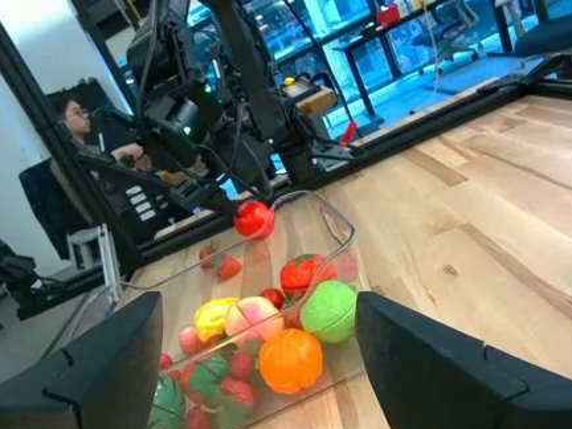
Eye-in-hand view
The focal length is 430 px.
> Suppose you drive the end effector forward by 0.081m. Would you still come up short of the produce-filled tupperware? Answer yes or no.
Yes.
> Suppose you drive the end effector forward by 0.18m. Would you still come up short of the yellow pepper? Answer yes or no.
Yes.
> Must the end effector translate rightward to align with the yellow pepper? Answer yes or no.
No.
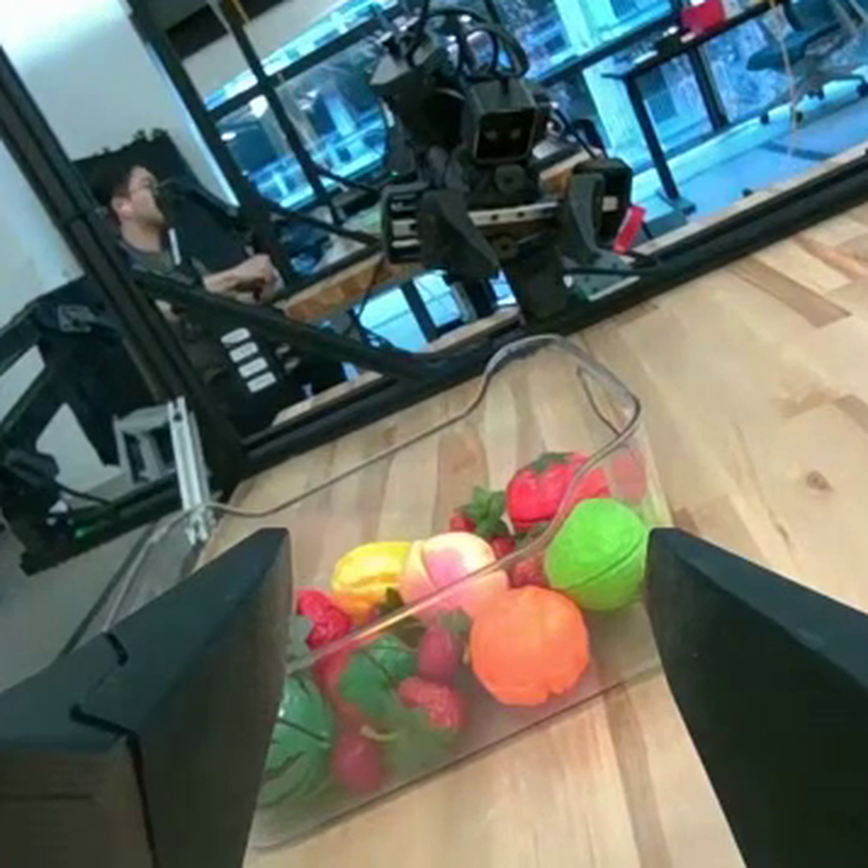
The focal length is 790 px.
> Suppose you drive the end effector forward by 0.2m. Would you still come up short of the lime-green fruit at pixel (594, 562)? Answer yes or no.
No.
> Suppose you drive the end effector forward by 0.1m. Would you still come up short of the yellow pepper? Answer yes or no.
Yes.
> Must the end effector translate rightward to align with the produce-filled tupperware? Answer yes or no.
Yes.
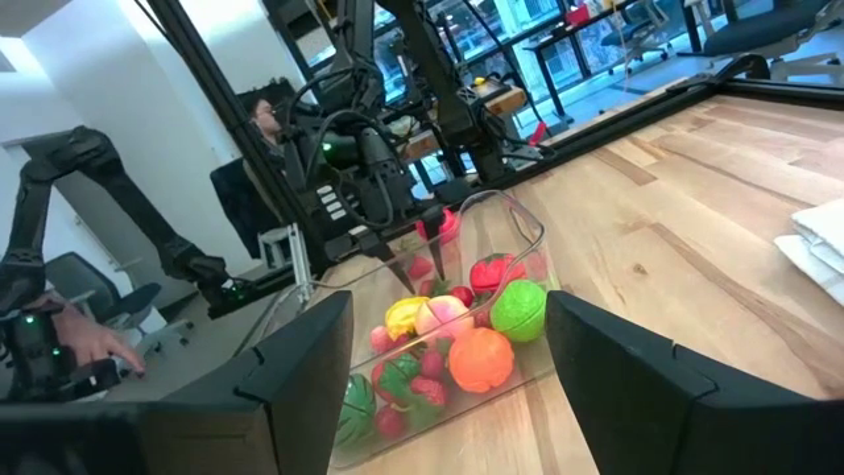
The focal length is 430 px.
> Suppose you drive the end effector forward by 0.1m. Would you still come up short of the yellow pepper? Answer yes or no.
Yes.
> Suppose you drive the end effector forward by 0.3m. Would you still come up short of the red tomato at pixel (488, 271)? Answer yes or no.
No.
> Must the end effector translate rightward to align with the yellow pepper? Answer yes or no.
No.
